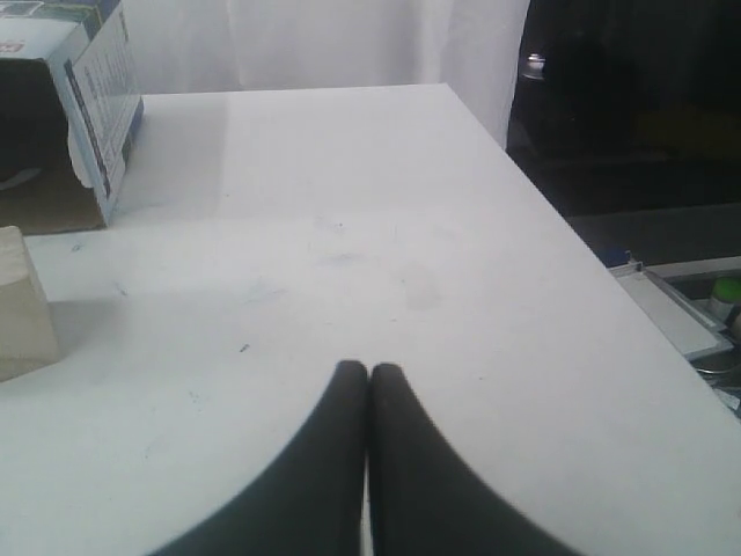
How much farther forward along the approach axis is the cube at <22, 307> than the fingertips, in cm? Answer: 17.9 cm
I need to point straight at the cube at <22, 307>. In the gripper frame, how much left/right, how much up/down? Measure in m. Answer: left by 0.183 m and down by 0.063 m
